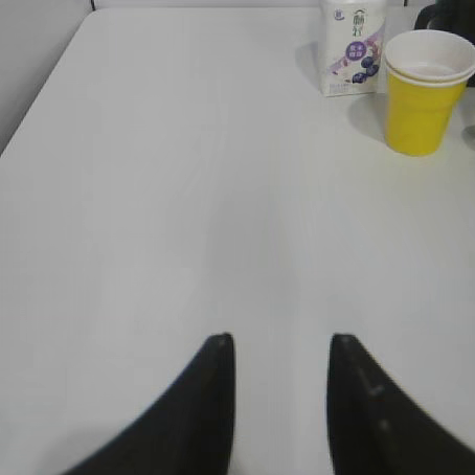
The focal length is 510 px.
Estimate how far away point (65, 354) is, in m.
0.324
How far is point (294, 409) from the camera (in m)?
0.295
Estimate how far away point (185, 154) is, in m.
0.456
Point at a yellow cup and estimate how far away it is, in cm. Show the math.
Pixel: (425, 91)
Endpoints: (431, 30), (431, 153)
Span in pixels = 153 - 30 = 123 px
True span ≈ 9.9 cm
Depth = focal length * true span / span in pixels = 510 * 9.9 / 123 = 41.0 cm
